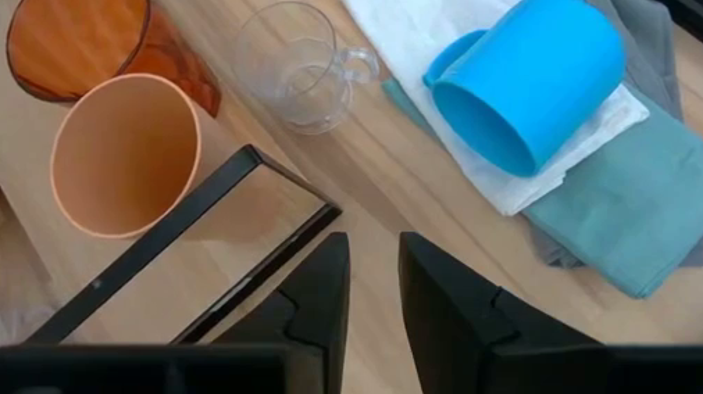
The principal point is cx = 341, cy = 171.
Input: With x right, y down, z forward as the camera axes, give the position of the blue mug relative to the gripper's fingertips in cm.
Output: (9.1, -7.0, 13.8)
Input: Vector, fingertips to the plain orange cup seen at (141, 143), camera axes x right, y down, z forward, cm.
Output: (-11.8, -3.4, 13.4)
